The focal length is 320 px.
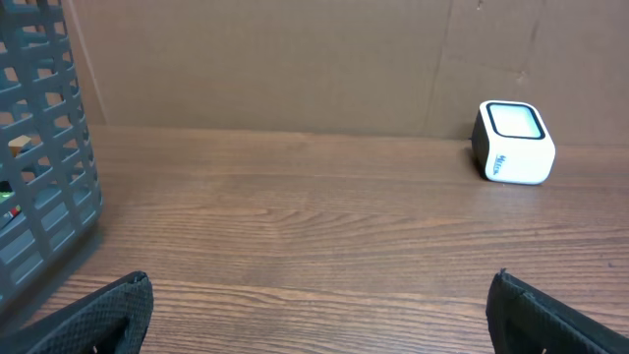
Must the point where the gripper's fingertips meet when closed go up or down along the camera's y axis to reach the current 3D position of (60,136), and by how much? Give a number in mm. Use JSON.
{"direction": "up", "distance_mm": 68}

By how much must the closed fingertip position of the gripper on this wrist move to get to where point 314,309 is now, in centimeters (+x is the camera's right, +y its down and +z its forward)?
(0.0, 8.2, 18.7)

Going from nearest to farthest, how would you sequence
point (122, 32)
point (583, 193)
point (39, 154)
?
1. point (39, 154)
2. point (583, 193)
3. point (122, 32)

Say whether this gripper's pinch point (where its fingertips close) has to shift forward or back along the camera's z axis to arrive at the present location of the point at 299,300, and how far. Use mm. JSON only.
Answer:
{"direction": "forward", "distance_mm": 195}

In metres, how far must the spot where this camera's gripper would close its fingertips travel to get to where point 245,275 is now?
0.238

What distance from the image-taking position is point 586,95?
56.2 cm

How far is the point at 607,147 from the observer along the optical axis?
0.597m

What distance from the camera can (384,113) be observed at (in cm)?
61.1

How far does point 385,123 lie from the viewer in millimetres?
619

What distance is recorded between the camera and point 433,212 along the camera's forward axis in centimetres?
40.9

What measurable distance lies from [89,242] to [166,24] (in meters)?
0.416

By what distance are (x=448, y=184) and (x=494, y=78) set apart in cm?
24.1

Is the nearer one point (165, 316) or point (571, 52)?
point (165, 316)

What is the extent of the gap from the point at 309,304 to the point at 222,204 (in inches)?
7.57

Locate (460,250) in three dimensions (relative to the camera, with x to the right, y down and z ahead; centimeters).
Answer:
(15.9, 7.9, 35.0)

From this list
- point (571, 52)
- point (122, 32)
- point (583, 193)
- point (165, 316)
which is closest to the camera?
point (165, 316)

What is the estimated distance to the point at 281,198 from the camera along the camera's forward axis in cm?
43.2

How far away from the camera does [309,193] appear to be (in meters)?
0.443

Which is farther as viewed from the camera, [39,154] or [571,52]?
[571,52]

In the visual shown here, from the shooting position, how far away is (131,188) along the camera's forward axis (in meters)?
0.447

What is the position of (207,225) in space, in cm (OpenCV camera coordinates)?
(-12.8, 5.6, 37.9)

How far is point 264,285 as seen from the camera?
0.304 meters

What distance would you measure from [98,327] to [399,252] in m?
0.311

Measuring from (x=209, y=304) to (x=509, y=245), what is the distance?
0.324 m

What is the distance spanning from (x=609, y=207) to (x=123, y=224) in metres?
0.628

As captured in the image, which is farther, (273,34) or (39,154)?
(273,34)

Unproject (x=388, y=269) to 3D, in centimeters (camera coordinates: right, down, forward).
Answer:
(7.4, 9.3, 32.4)
